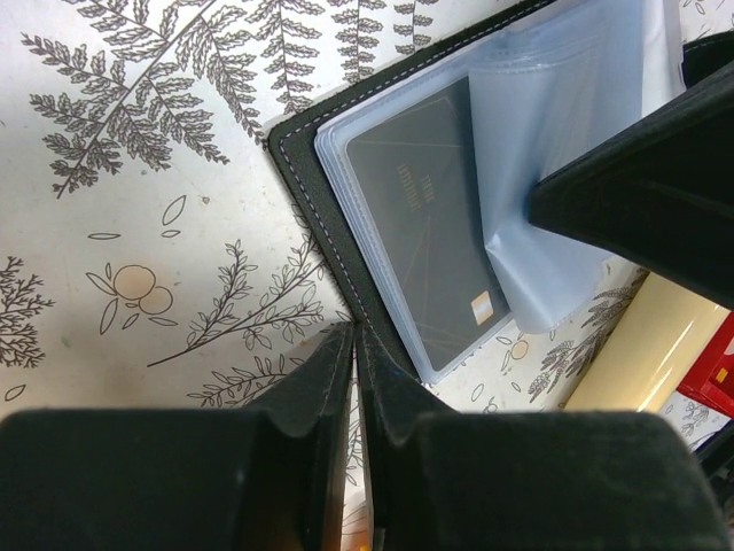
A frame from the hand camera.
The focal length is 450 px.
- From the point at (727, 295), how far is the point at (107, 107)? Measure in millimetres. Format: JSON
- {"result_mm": 157}
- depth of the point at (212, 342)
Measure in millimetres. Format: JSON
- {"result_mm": 133}
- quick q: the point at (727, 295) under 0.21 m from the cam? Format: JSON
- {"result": true}
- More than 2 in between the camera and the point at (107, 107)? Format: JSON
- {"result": true}
